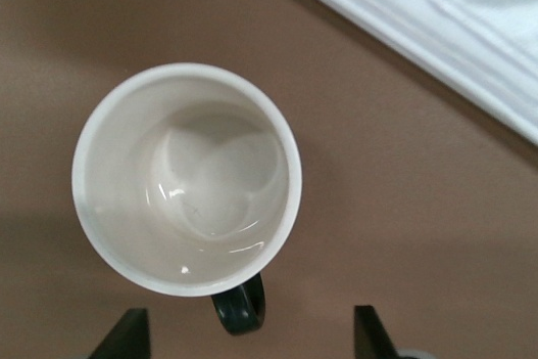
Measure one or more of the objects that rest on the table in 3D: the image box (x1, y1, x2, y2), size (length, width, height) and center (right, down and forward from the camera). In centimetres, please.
1. white mug: [72, 63, 302, 333]; [11.1, 8.8, 9.9]; [-3.3, 1.2, 19.7] cm

